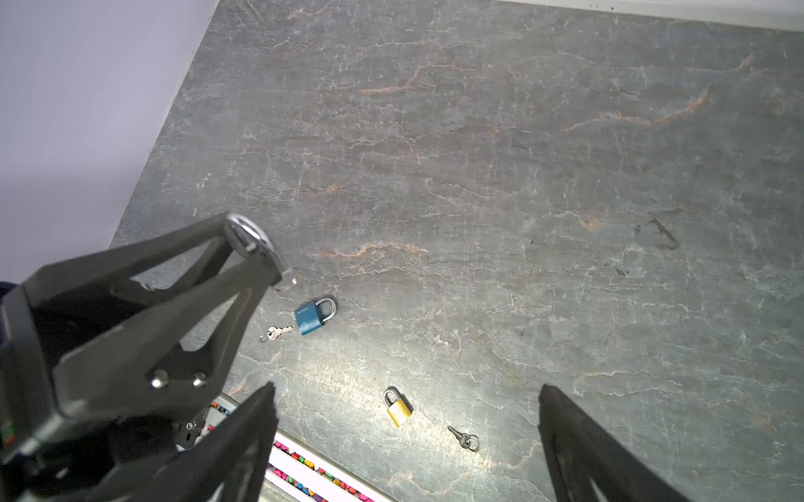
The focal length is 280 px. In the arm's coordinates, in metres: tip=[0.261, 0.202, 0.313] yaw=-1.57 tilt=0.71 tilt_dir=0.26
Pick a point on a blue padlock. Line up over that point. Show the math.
Blue padlock: at (311, 319)
Where the gripper would land: (451, 331)
Offset right in the picture ~ -0.203 m
Offset up in the picture ~ 0.013 m
Picture right, in the arm's axes = (cos(yaw), sin(yaw)) = (cos(-1.57), sin(-1.57)) = (0.001, -1.000)
Picture up, in the arm's axes = (-sin(yaw), cos(yaw)) = (1.000, 0.001)
Move = offset right * picture right + offset up * picture up = -0.203 * (0.001, -1.000) + 0.013 * (1.000, 0.001) = (0.013, 0.203) m
New position = tip + move = (0.261, 0.202) + (0.013, 0.203) = (0.274, 0.405) m
Distance to move = sqrt(0.013**2 + 0.203**2) = 0.203 m
Lined up before the move (within 0.02 m)? 0.203 >= 0.02, so no
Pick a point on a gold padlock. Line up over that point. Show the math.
Gold padlock: at (398, 410)
Where the gripper would land: (451, 331)
Offset right in the picture ~ -0.074 m
Offset up in the picture ~ -0.096 m
Picture right, in the arm's axes = (cos(yaw), sin(yaw)) = (cos(-1.57), sin(-1.57)) = (0.001, -1.000)
Picture up, in the arm's axes = (-sin(yaw), cos(yaw)) = (1.000, 0.001)
Move = offset right * picture right + offset up * picture up = -0.074 * (0.001, -1.000) + (-0.096) * (1.000, 0.001) = (-0.096, 0.074) m
New position = tip + move = (0.261, 0.202) + (-0.096, 0.074) = (0.165, 0.276) m
Distance to move = sqrt((-0.096)**2 + 0.074**2) = 0.121 m
Lined up before the move (within 0.02 m)? 0.121 >= 0.02, so no
